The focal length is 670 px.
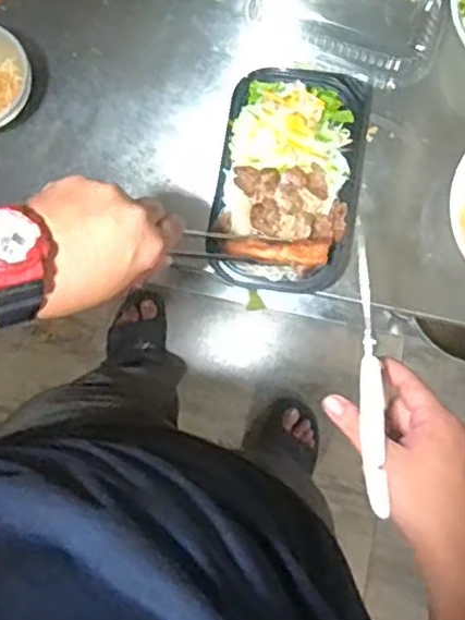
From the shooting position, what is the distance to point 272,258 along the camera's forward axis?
0.638 m

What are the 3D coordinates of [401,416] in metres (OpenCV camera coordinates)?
(0.139, 0.082, 0.567)

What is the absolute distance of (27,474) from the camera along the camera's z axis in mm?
389

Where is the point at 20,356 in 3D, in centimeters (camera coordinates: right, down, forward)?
(-46.4, 8.7, 159.0)

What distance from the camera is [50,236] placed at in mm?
439

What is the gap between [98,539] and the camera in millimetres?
367

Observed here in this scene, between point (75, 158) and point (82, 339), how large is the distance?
88.0 centimetres

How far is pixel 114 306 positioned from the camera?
1.568 metres

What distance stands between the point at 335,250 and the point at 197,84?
0.240 meters

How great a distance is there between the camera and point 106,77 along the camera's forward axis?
28.19 inches

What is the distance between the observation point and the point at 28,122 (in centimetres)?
72.9

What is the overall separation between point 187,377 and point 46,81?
951mm

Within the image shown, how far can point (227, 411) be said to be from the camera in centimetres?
157.4

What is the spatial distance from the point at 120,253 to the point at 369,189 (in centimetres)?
33.8

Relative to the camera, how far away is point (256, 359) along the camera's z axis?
1565 millimetres

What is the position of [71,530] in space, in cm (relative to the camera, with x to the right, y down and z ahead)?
(-7.7, 10.3, 36.6)
